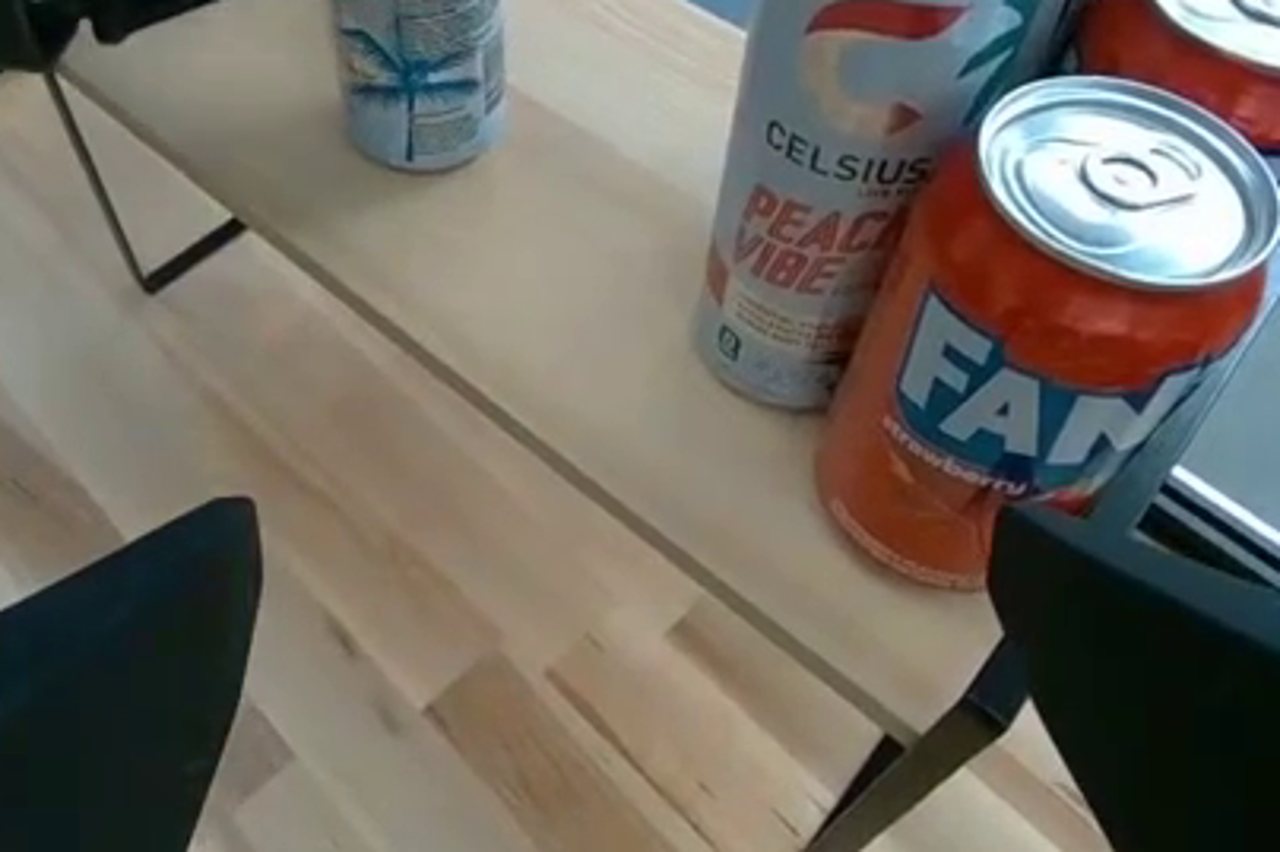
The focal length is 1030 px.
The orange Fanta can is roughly six centimetres across.
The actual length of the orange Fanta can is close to twelve centimetres.
